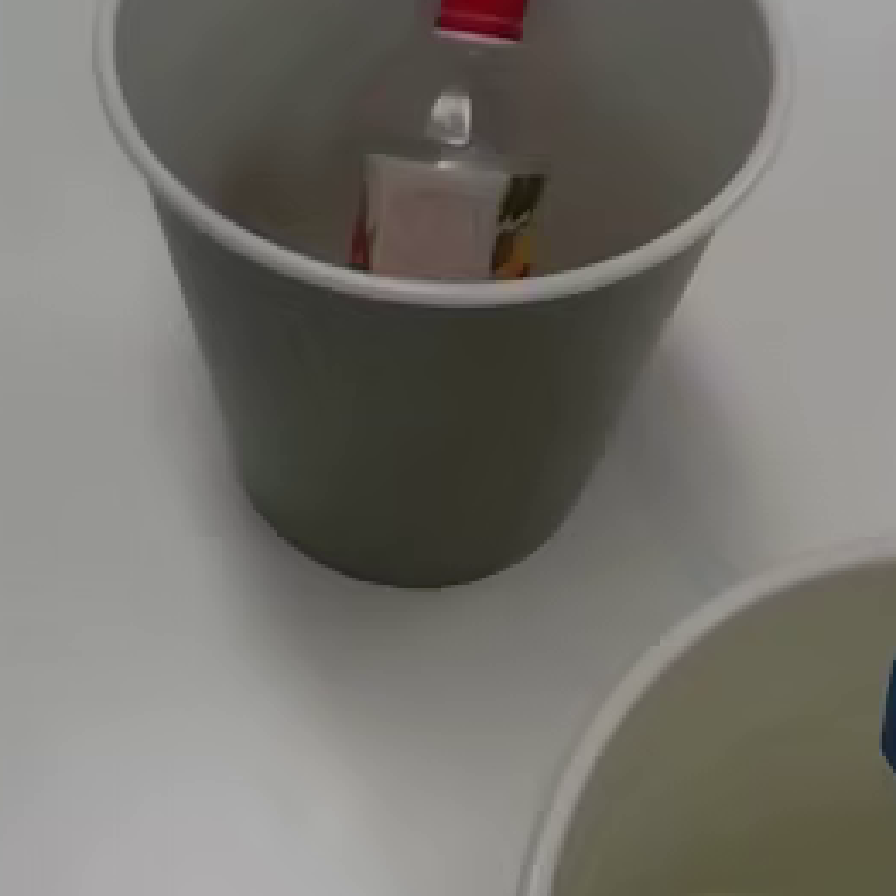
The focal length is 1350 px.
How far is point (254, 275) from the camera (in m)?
0.361
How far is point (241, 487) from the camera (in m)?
0.564
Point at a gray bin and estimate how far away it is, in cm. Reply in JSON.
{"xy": [422, 425], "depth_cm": 41.1}
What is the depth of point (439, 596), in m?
0.538
